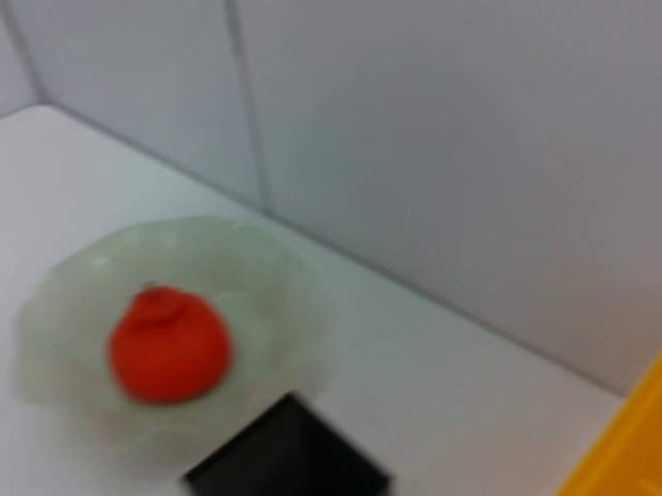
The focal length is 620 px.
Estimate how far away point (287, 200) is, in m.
0.559
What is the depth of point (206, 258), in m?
0.517
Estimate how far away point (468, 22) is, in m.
0.349
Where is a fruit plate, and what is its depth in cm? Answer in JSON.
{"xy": [226, 260], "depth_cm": 51.3}
